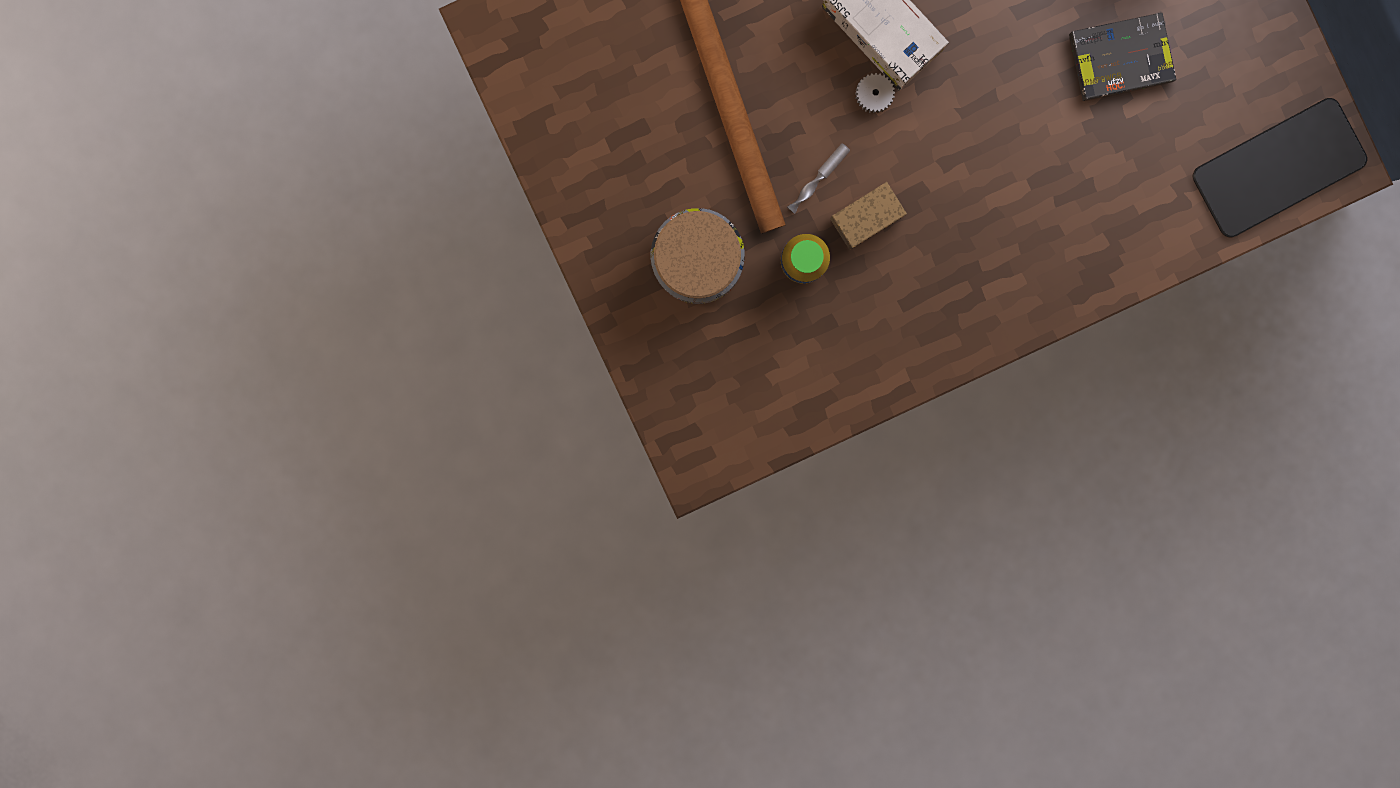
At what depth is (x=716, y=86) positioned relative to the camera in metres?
2.832

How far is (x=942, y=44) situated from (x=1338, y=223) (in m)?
0.896

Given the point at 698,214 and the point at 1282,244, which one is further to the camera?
the point at 1282,244

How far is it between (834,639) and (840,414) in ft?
2.267

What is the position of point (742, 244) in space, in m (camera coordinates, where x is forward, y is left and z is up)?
(2.768, -0.040, 0.139)

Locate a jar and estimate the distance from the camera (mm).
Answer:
(697, 255), 2749 mm

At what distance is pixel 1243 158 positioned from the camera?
9.336 ft

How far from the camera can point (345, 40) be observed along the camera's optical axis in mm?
3489

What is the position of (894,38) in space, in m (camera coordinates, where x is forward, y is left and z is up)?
(2.768, -0.181, 0.331)

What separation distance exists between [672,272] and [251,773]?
41.83 inches

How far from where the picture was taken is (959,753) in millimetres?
3496

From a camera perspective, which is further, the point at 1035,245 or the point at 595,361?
the point at 595,361

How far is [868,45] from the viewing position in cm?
278.0

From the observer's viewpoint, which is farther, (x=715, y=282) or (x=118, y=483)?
(x=118, y=483)

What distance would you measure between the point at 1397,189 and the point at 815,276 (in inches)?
39.94

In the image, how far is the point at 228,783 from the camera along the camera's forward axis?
11.485 ft

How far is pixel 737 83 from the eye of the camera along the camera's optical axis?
2855 millimetres

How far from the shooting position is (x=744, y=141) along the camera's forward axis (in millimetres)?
2831
